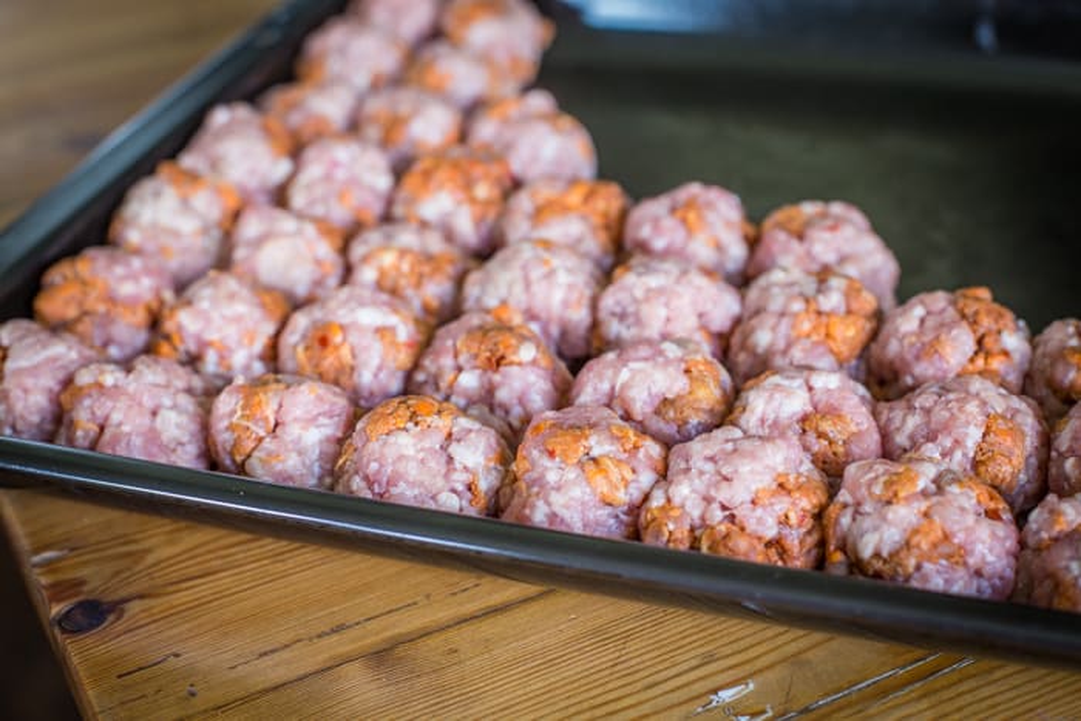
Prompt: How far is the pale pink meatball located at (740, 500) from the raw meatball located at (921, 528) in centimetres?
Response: 3.7 centimetres

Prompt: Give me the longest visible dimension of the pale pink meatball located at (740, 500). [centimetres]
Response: 3.6 centimetres

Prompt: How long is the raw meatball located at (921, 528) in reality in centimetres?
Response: 3.9 centimetres

